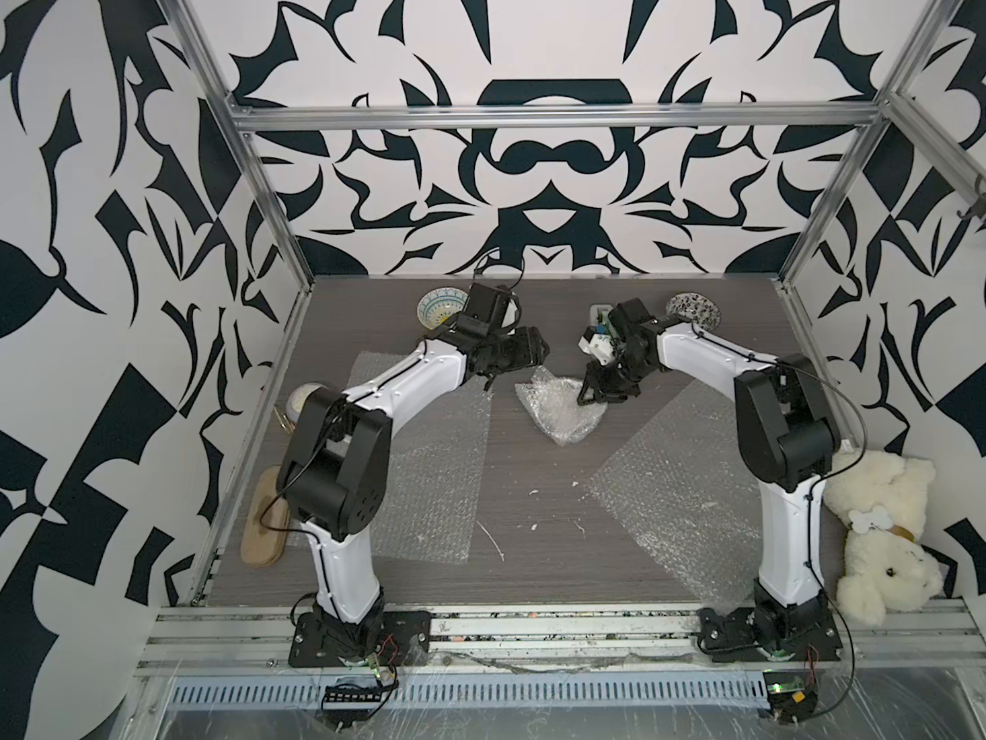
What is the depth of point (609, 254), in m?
1.231
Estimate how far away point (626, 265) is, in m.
1.253
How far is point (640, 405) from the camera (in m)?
0.977
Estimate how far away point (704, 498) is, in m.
0.886
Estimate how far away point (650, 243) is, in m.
1.209
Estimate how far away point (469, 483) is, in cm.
90.5
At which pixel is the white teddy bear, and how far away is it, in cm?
(860, 488), 83.1 cm
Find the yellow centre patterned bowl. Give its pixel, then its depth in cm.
(436, 306), 113.3 cm
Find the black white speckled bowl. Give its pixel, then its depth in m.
(697, 307), 1.133 m
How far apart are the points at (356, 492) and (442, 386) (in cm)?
17.8
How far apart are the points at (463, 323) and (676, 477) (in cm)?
48.1
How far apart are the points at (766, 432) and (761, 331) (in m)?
0.641
